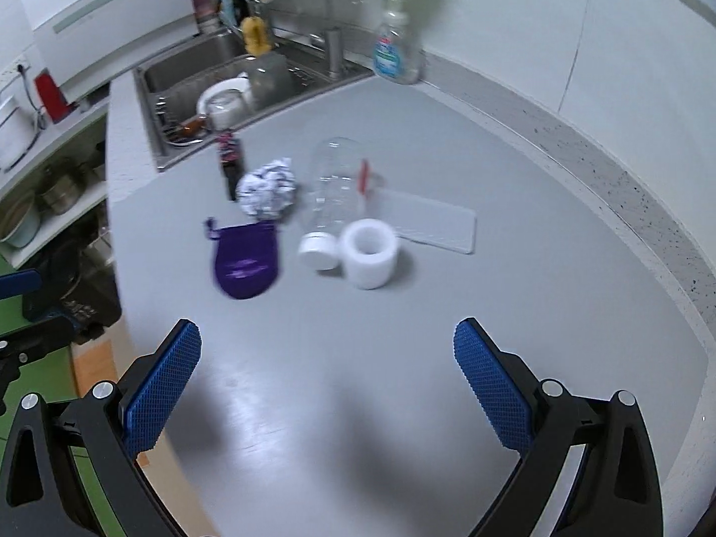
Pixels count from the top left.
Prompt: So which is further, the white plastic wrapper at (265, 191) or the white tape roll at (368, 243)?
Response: white plastic wrapper

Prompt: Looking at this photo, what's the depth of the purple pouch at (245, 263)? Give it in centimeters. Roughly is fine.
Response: 27

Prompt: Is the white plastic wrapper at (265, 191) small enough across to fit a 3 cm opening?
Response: No.

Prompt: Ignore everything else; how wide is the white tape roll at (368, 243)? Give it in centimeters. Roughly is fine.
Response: 4

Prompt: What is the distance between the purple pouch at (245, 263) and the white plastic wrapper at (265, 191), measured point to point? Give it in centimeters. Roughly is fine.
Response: 7

